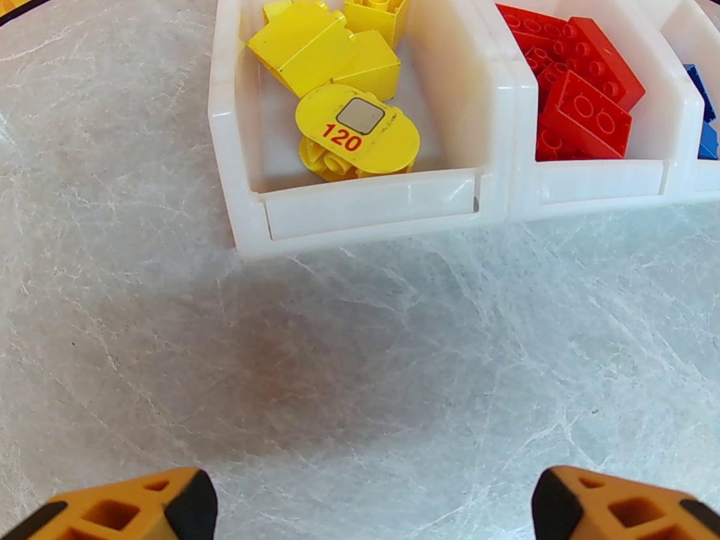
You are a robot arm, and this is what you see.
To approach the yellow lego at (x=378, y=6) from the side facing the blue lego at (x=709, y=136), do I come in from the right or left, in the camera view?
=> right
In a mirrored copy of this image, which would be further left, the yellow lego at (x=378, y=6) or the blue lego at (x=709, y=136)?
=> the blue lego
